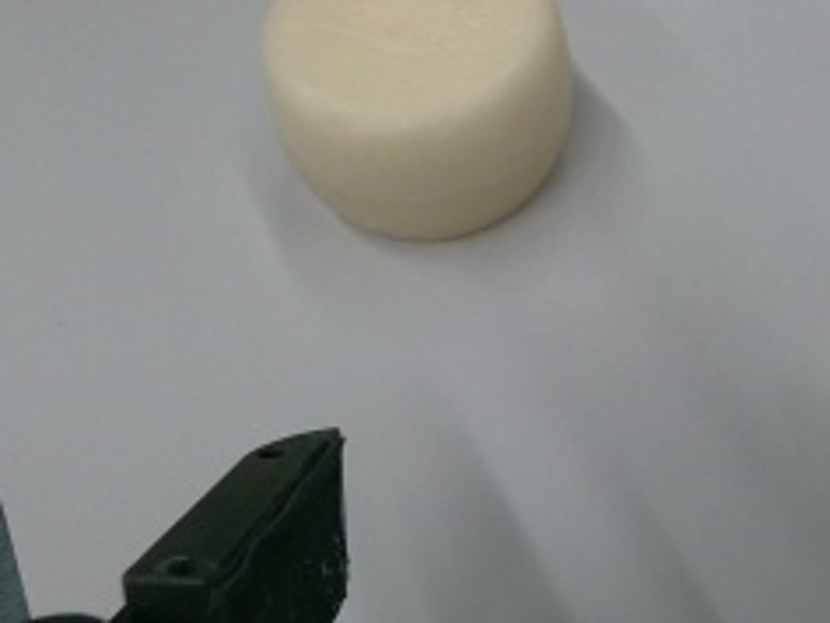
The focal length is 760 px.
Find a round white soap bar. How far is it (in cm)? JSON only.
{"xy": [422, 85], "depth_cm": 14.5}
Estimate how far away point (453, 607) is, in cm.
13.8
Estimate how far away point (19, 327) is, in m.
0.171
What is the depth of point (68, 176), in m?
0.190
